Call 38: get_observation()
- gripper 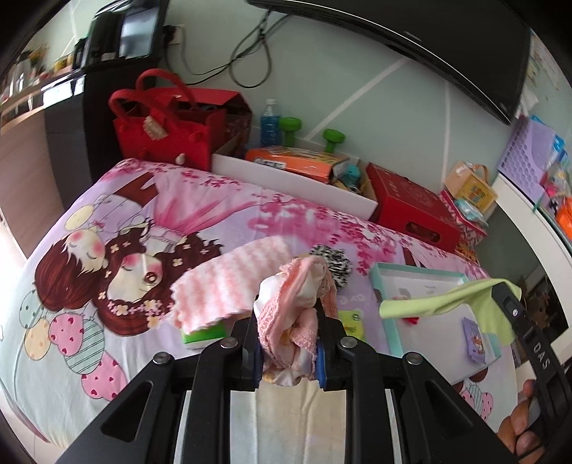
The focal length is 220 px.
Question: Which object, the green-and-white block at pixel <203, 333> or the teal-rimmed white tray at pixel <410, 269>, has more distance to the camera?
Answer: the teal-rimmed white tray

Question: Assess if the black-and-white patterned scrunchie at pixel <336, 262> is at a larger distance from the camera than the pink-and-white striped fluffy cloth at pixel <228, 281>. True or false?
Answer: true

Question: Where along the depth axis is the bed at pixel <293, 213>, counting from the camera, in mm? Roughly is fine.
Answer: ~426 millimeters

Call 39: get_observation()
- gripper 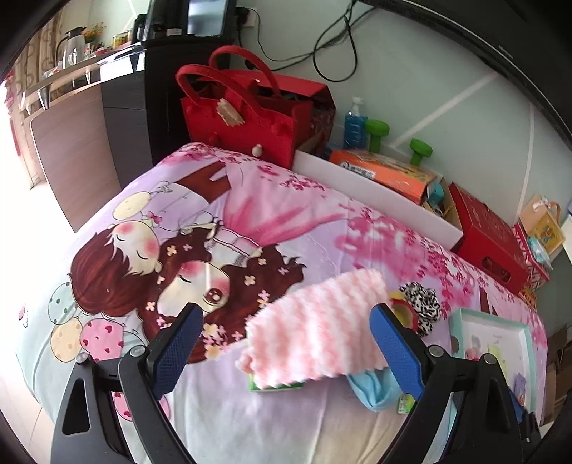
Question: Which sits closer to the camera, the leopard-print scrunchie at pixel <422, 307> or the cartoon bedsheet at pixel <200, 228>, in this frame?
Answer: the leopard-print scrunchie

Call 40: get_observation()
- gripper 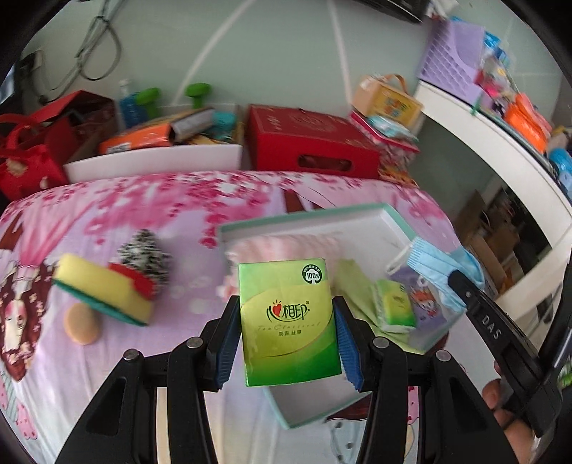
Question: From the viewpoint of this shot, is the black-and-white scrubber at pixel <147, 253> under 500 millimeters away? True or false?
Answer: true

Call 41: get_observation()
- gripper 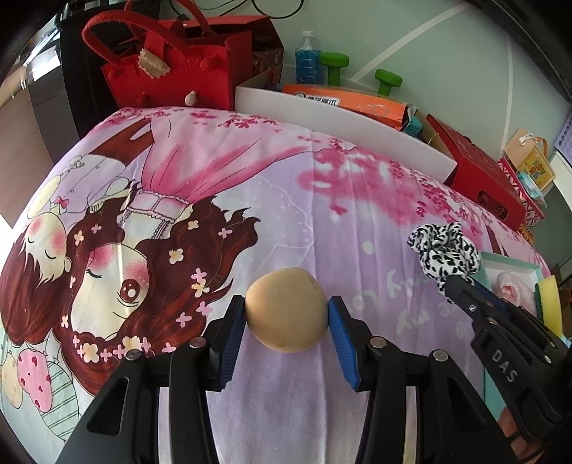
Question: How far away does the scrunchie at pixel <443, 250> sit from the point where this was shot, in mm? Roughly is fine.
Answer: ~142 millimeters

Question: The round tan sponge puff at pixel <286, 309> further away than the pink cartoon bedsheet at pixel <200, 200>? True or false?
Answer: false

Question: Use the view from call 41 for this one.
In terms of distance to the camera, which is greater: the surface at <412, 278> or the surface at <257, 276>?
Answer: the surface at <412, 278>

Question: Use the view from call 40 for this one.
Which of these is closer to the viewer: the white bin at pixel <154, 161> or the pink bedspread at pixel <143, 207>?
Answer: the pink bedspread

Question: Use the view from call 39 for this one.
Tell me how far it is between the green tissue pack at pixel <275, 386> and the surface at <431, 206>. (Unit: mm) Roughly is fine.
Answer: ~560 millimeters

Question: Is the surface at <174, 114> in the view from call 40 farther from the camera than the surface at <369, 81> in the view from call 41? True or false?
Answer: true

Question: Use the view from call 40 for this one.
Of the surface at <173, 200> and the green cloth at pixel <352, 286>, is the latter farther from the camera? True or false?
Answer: false

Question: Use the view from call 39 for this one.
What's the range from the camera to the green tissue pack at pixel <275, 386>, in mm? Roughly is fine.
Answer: ~143 millimeters

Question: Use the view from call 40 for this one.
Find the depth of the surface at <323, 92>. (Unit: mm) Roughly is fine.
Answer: ~577 millimeters

